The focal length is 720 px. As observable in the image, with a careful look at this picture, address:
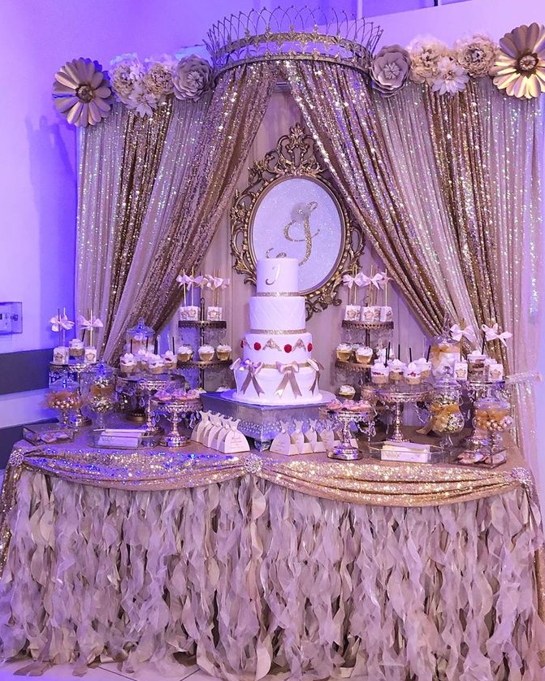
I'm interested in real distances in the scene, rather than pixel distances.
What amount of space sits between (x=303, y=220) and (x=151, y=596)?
1784 millimetres

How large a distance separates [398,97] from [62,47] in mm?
1683

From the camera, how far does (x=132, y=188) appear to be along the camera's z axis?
3.49m

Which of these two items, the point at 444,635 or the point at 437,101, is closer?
the point at 444,635

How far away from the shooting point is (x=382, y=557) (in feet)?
8.58

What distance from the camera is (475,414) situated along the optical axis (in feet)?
9.17

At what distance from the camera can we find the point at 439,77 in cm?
304

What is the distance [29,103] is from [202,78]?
86 cm

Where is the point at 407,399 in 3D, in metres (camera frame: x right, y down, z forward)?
(0.53, 0.23, 2.85)

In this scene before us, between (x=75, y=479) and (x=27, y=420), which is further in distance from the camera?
(x=27, y=420)

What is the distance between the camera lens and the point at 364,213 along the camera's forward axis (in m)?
3.12

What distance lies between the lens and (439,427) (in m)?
2.86

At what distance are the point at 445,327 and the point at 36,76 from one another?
2261 mm

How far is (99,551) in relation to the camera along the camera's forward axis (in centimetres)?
285

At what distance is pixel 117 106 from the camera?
3.53m

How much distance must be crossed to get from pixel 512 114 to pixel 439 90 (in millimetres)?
317

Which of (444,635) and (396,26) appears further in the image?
(396,26)

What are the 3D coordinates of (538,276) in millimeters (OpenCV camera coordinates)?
(1120, -269, 3036)

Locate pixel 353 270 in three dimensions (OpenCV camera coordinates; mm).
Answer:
(376, -325, 3336)

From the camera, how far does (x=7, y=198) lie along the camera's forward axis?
3369mm

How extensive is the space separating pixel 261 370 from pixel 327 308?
63cm
